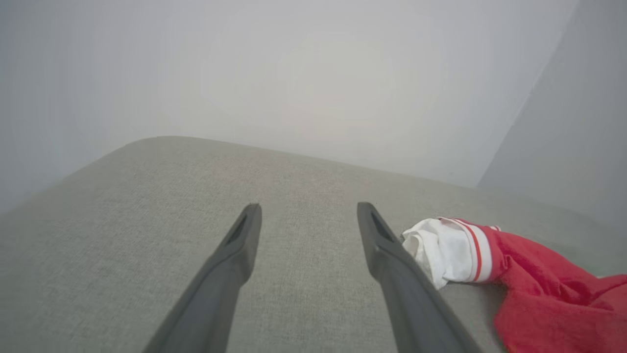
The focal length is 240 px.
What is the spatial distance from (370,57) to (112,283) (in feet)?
2.023

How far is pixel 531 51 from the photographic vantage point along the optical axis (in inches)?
22.22

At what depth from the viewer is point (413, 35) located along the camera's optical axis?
555mm

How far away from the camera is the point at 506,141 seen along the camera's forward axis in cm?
68.2

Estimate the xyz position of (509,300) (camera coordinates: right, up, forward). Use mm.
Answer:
(184, -124, 216)

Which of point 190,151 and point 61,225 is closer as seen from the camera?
point 61,225

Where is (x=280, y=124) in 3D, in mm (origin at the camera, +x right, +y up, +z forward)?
(-88, 122, 671)

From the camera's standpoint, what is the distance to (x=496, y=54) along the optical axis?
0.571 meters

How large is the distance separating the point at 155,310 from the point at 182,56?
59.2 cm

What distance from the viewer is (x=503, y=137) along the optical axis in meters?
0.674

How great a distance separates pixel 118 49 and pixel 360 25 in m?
0.596

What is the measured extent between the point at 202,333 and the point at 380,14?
644 millimetres

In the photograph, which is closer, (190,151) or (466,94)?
(190,151)

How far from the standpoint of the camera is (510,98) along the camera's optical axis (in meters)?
0.622

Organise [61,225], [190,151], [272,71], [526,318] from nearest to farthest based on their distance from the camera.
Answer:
[526,318]
[61,225]
[190,151]
[272,71]

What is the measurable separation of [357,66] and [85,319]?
0.627 metres

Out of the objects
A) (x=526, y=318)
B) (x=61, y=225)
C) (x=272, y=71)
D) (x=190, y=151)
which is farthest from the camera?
(x=272, y=71)

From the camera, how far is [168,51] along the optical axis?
1.910 ft

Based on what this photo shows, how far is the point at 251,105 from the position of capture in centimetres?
64.6

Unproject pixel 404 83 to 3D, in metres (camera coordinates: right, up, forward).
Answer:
(0.235, 0.216, 0.610)

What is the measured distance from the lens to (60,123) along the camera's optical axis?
67.2 cm

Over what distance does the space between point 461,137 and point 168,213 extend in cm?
72.9
